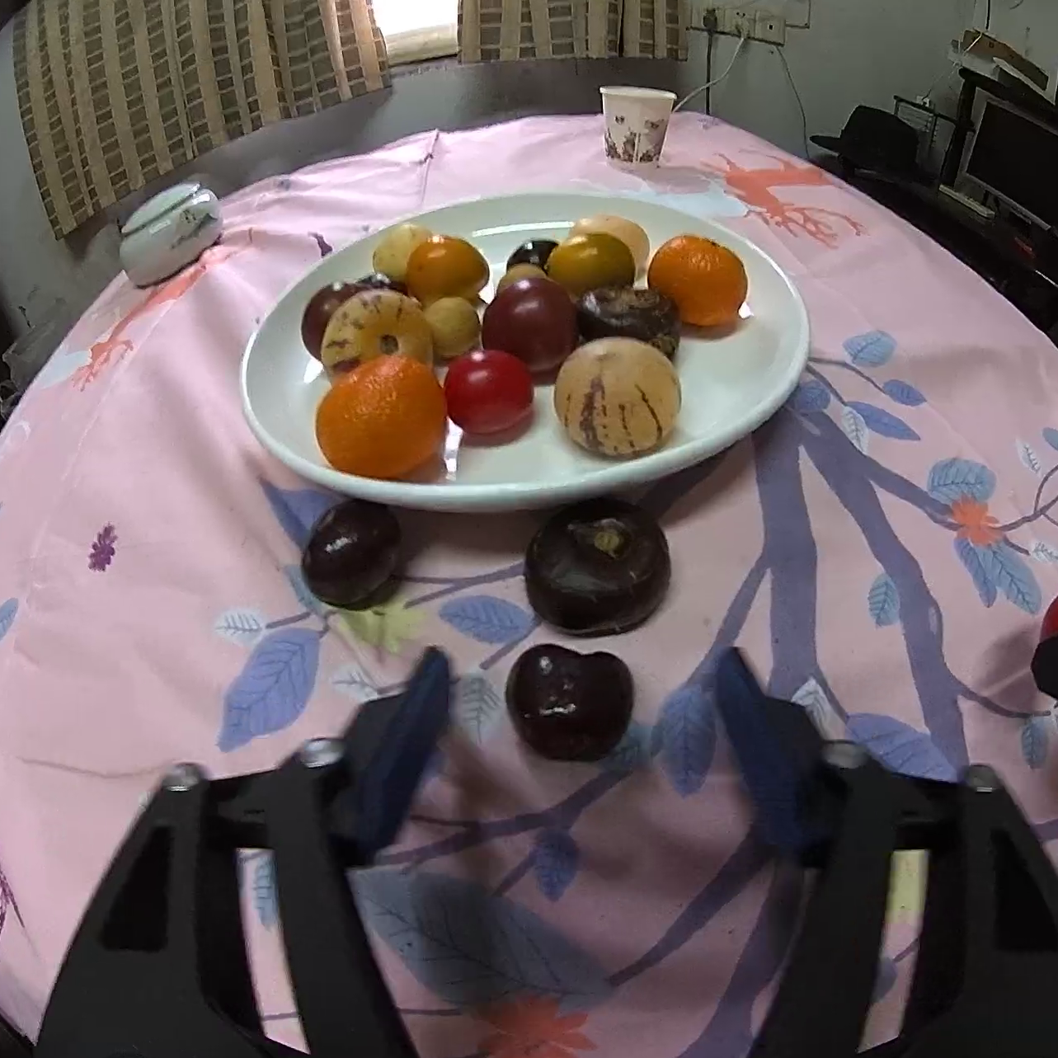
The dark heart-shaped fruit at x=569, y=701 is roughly 3.1 cm across.
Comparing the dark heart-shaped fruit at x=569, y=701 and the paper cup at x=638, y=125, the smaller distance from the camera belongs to the dark heart-shaped fruit.
